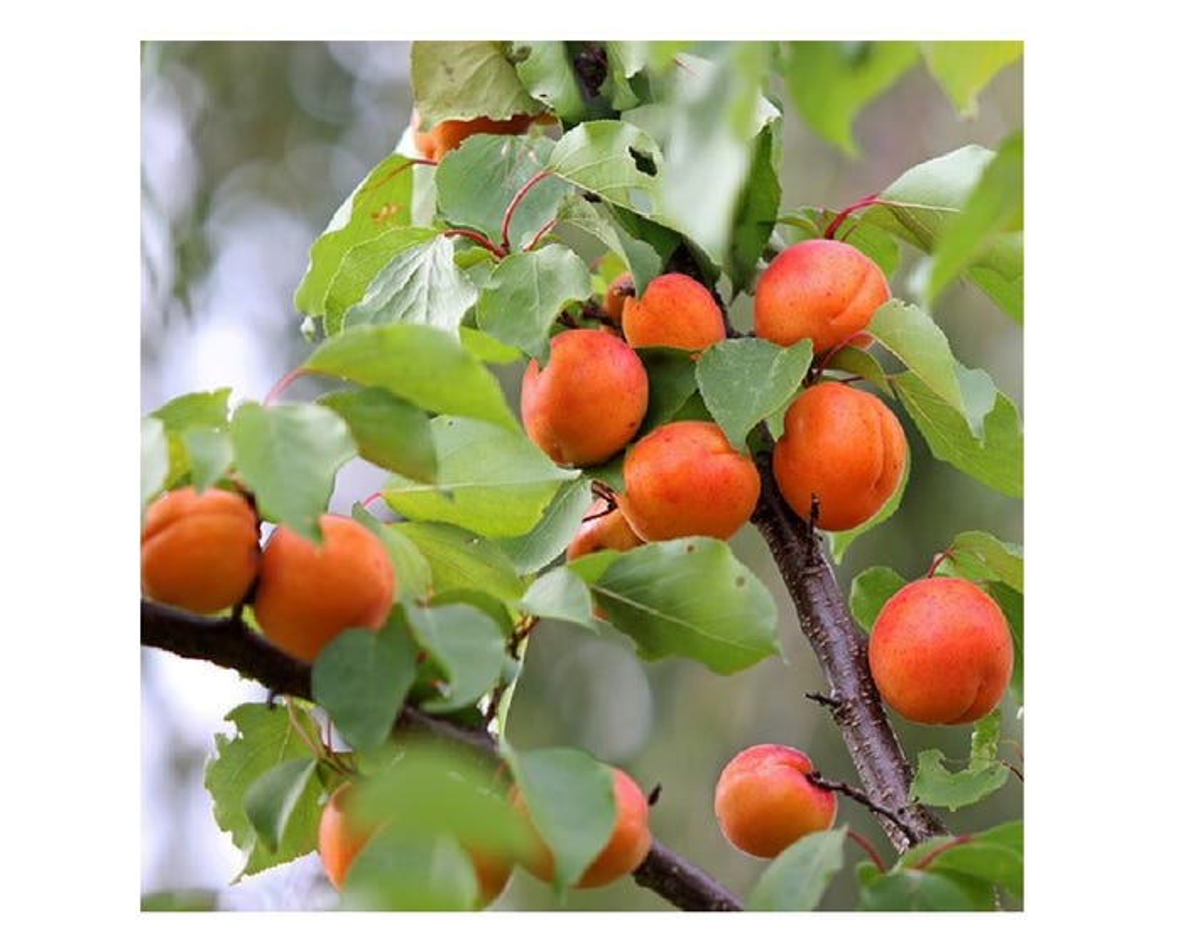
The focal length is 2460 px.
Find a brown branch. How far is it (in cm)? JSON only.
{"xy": [298, 680], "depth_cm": 70.8}
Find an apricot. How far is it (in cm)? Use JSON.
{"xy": [942, 651], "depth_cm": 81.7}
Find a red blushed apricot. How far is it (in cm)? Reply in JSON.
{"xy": [839, 455], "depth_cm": 81.0}
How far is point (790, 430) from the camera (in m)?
0.824
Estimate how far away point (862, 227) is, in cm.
91.8
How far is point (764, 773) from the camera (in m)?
0.808
